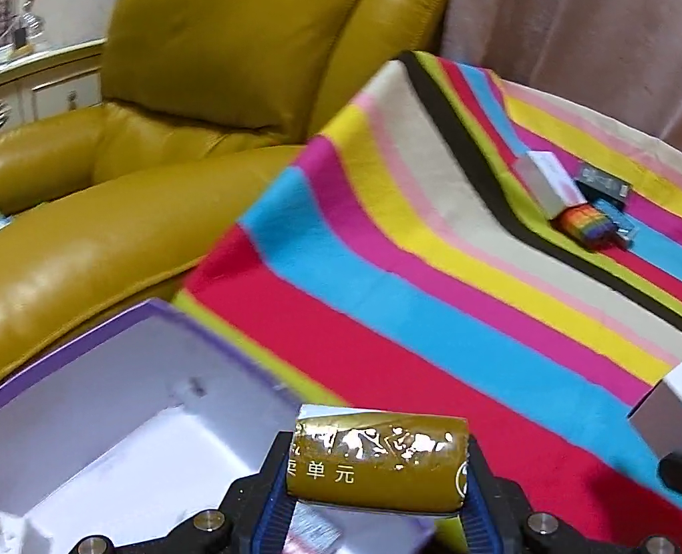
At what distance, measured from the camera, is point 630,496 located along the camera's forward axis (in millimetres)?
176

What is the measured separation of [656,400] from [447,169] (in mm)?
333

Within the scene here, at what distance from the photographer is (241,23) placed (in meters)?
0.469

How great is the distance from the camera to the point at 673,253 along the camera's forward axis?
44.3 cm

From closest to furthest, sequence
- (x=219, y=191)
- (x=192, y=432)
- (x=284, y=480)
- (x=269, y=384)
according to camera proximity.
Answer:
(x=284, y=480) < (x=269, y=384) < (x=192, y=432) < (x=219, y=191)

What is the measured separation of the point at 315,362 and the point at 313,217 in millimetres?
137

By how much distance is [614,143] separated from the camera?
50.4 centimetres

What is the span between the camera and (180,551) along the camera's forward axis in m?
0.064

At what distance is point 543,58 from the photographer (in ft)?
1.738

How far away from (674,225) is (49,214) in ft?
2.489

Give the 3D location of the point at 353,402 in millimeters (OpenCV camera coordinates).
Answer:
(7, 71, 224)

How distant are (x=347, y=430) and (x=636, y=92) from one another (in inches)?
26.14

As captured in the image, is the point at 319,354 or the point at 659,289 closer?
the point at 319,354

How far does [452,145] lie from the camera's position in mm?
420

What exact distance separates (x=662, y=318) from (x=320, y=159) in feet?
1.267

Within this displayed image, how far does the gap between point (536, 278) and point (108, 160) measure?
785mm

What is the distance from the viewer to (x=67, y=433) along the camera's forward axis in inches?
9.51

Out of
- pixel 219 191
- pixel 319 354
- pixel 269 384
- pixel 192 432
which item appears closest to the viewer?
pixel 269 384

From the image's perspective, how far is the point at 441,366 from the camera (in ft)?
0.843

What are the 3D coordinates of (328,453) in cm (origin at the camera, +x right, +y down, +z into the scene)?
(-0.3, 4.3, 9.4)

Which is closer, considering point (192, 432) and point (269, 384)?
point (269, 384)

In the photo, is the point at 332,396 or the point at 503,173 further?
the point at 503,173

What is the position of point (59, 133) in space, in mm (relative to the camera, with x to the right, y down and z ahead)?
(-608, -330, 701)
